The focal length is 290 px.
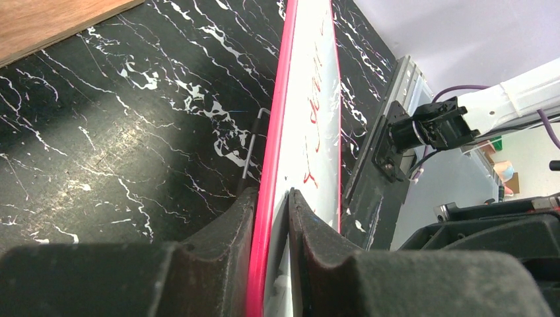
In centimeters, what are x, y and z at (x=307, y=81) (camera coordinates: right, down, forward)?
(2.5, -6.2, 22.0)

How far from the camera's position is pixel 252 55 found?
429mm

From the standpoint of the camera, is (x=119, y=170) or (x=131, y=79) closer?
(x=119, y=170)

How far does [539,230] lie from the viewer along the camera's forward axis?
0.160 m

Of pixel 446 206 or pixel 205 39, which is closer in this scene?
pixel 446 206

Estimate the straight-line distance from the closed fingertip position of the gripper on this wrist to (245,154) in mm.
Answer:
233

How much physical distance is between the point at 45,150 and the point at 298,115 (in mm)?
232

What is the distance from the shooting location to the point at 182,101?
34.4cm

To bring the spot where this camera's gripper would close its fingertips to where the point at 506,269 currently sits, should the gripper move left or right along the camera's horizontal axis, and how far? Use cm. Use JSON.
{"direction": "right", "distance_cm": 2.9}

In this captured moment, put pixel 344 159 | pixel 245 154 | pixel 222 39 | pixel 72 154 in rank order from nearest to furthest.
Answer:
pixel 72 154 < pixel 245 154 < pixel 222 39 < pixel 344 159

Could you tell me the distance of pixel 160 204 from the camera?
299mm

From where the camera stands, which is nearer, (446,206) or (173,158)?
(446,206)

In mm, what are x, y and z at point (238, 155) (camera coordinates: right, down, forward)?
(-48, -8, 370)

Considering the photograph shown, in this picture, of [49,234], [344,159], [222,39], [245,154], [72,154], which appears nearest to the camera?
[49,234]

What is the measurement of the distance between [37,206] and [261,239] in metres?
0.238

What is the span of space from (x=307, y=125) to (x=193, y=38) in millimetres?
249

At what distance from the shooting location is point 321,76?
27.9cm

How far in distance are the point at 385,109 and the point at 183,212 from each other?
48.2 cm

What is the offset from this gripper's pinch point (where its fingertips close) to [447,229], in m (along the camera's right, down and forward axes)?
(0.136, 0.035, 0.070)

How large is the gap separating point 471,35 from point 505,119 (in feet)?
1.050

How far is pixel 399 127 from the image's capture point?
22.25 inches

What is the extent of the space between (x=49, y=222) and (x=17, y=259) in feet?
0.883

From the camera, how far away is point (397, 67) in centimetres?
71.3

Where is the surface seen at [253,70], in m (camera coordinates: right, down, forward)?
(-0.032, -0.133, 0.421)

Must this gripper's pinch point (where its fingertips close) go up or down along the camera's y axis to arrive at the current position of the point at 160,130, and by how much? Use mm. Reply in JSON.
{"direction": "up", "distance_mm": 52}

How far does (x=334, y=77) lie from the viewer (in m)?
0.337

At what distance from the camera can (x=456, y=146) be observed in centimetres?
49.3
